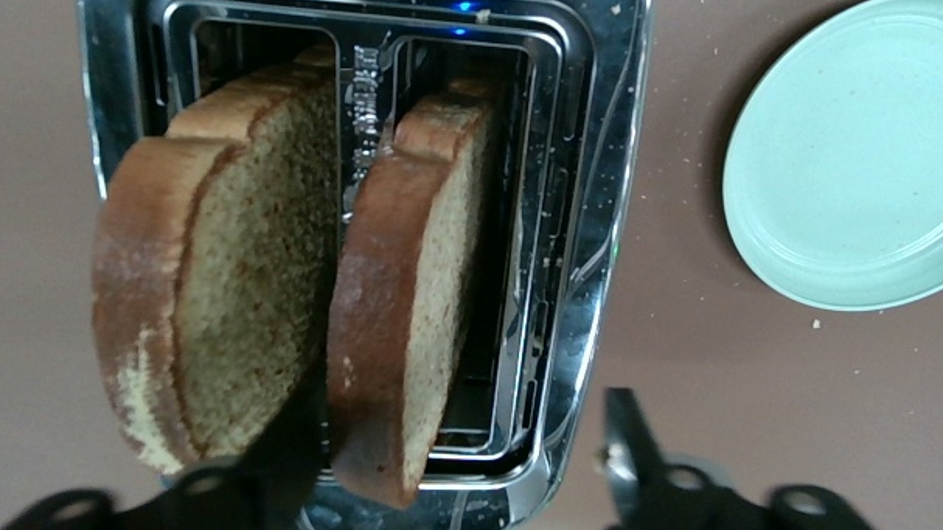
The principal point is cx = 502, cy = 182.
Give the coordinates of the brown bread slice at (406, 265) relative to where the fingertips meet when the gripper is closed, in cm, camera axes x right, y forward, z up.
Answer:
(-1.1, -3.2, 4.4)
